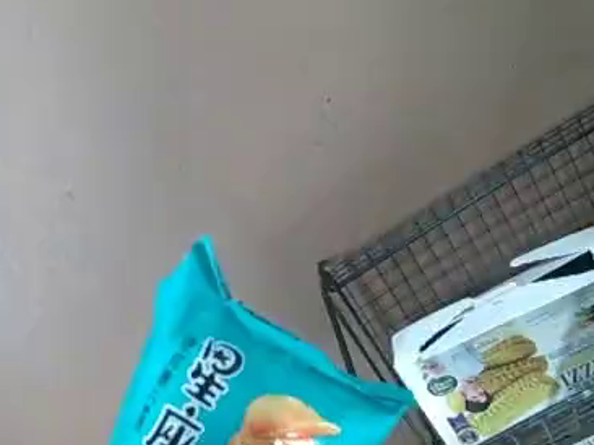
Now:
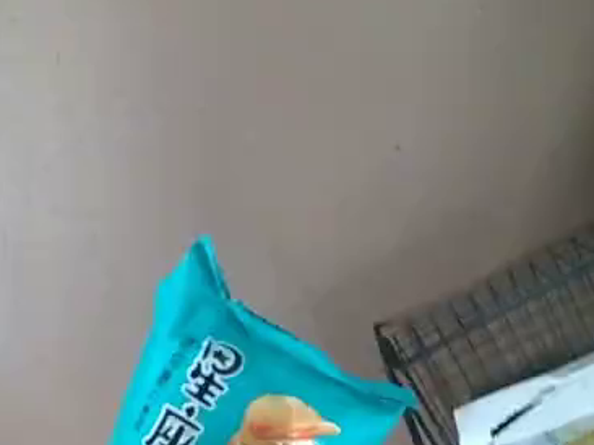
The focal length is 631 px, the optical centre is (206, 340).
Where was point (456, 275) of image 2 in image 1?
[386, 213]
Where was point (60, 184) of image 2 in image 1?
[34, 148]
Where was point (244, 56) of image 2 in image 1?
[188, 25]
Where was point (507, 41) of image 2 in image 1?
[414, 2]
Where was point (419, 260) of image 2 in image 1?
[352, 201]
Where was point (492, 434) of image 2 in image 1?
[420, 350]
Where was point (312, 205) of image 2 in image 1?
[255, 156]
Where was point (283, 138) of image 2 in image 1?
[226, 97]
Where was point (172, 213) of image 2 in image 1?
[134, 169]
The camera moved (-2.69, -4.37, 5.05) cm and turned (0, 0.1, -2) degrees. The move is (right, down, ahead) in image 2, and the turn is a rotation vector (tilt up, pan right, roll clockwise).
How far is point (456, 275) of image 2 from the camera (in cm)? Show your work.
Same point in image 1: (386, 213)
Lens distortion: small
Corrected for the turn = (386, 213) rotated by (0, -0.1, 2) degrees = (389, 219)
Disparity in x = 389 − 456 = -67 px
Pixels from centre = 389 − 206 = 183 px
Depth = (focal length × move right − pixels from centre × move ahead) / disparity = (631 × (-2.69) − 183 × 5.05) / (-67) = (-1697.39 − 924.15) / (-67) = -2621.54 / (-67) = 39.1 cm
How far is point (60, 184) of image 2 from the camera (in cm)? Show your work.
Same point in image 1: (34, 148)
Lens distortion: small
Corrected for the turn = (34, 148) rotated by (0, -0.1, 2) degrees = (40, 142)
Disparity in y = 142 − 184 = -42 px
Pixels from centre = 142 − 340 = -198 px
Depth = (focal length × move down − pixels from centre × move ahead) / disparity = (631 × (-4.37) − (-198) × 5.05) / (-42) = (-2757.47 − (-999.9)) / (-42) = -1757.57 / (-42) = 41.8 cm
